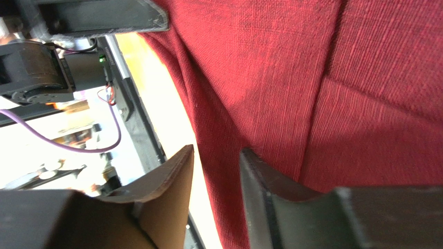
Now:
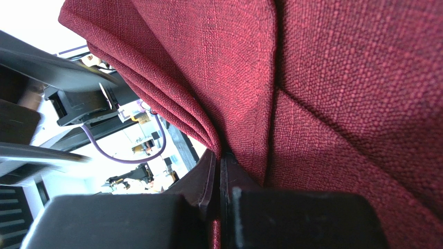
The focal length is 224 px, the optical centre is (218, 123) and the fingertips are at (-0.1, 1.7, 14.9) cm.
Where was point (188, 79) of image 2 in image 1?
[209, 75]
